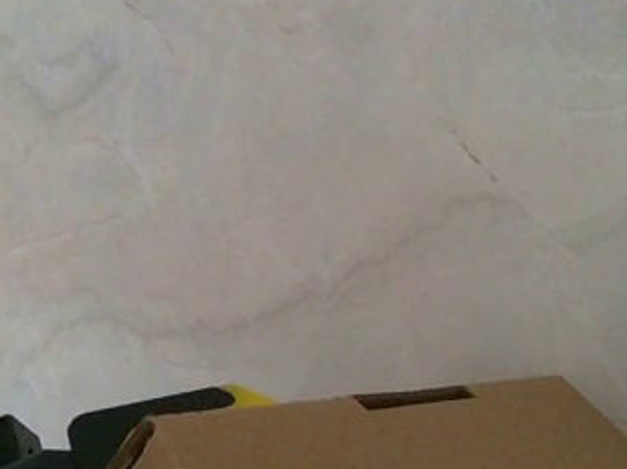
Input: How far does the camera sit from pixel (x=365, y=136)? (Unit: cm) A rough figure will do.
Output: About 27 cm
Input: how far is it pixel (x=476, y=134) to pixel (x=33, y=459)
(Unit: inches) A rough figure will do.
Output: About 6 in
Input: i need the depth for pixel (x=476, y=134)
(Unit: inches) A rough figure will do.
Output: About 10 in
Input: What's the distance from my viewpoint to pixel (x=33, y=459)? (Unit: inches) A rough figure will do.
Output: About 7 in
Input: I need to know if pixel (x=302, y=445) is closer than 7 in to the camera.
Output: Yes
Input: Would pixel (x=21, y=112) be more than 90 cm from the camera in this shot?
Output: No
